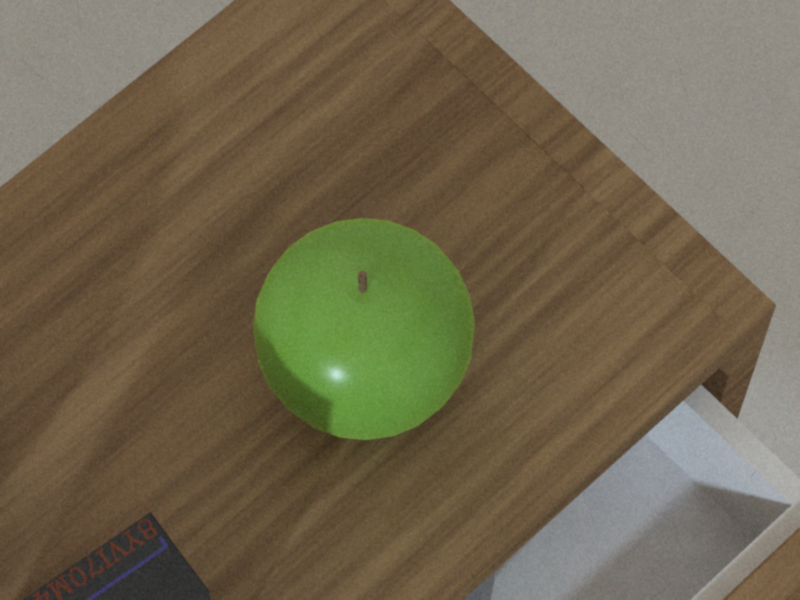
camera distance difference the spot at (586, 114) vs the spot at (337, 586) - 1.356 m
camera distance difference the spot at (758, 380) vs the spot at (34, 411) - 1.245 m
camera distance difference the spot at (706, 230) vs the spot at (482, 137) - 1.259 m
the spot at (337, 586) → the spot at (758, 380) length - 1.301 m
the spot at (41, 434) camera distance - 0.798 m
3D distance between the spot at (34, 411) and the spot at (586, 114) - 1.372 m
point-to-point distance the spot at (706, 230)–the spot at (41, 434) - 1.348 m
